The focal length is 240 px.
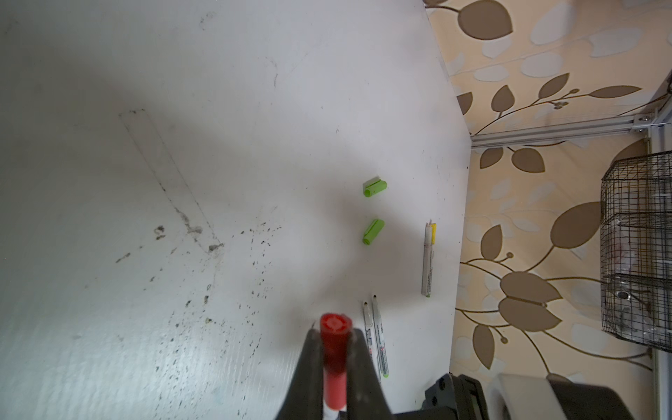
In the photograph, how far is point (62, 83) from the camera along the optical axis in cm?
10.1

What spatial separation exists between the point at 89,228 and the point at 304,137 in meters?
0.149

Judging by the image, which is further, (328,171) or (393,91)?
(393,91)

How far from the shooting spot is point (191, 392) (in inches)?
5.74

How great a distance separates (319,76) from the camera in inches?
8.64

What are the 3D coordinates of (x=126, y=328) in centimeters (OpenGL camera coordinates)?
(-10.8, -5.8, -12.1)

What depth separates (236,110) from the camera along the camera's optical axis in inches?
6.32

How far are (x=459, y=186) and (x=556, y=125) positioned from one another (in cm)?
33.9

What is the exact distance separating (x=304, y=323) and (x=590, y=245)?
788 millimetres

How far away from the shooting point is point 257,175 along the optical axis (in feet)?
0.571

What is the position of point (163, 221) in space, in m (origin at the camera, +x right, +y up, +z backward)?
(-0.096, -0.006, -0.131)

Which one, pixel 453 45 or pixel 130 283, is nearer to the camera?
pixel 130 283

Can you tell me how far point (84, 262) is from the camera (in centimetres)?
10.8

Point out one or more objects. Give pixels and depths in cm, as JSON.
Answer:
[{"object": "yellow cap", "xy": [433, 233], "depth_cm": 47.1}, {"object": "green caps", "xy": [375, 189], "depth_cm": 29.1}]

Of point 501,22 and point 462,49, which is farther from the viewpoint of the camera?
point 462,49

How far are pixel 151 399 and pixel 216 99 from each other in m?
0.168

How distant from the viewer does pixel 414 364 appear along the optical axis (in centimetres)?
44.6

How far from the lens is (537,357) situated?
61.0cm
